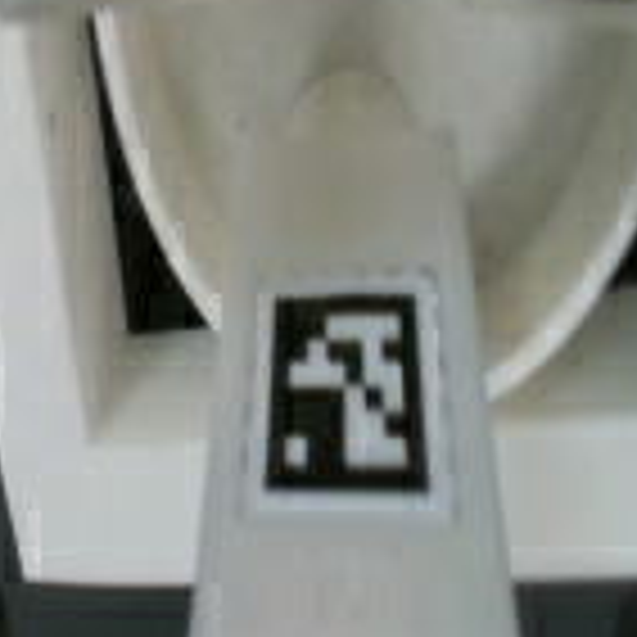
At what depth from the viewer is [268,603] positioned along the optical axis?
0.08 m

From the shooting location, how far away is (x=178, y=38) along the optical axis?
0.454ft

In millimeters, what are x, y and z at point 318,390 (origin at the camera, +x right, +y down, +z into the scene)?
(0, 5, 92)

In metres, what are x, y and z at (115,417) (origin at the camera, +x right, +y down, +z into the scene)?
(-0.044, 0.012, 0.150)

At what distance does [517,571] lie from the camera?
5.66 inches

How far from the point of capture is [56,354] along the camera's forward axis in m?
0.14

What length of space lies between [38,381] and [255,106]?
5.4 centimetres

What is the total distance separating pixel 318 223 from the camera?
0.11 m

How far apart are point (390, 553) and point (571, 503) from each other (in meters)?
0.07

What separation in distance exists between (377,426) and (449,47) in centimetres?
6.5

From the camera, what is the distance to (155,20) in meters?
0.14

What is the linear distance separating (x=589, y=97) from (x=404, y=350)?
0.06 m

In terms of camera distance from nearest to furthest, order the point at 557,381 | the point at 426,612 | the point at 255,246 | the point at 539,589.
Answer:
the point at 426,612, the point at 255,246, the point at 557,381, the point at 539,589

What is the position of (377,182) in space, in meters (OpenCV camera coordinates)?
(0.009, -0.012, 0.110)

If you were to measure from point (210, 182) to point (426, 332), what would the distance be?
6.4 cm

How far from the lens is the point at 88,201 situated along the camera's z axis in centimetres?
14.6

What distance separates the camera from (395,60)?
141 mm

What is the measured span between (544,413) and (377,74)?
48 millimetres

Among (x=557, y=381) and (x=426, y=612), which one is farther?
(x=557, y=381)

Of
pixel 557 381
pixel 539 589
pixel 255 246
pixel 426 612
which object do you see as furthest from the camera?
pixel 539 589

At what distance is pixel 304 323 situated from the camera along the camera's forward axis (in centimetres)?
9.7

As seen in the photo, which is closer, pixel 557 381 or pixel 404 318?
pixel 404 318
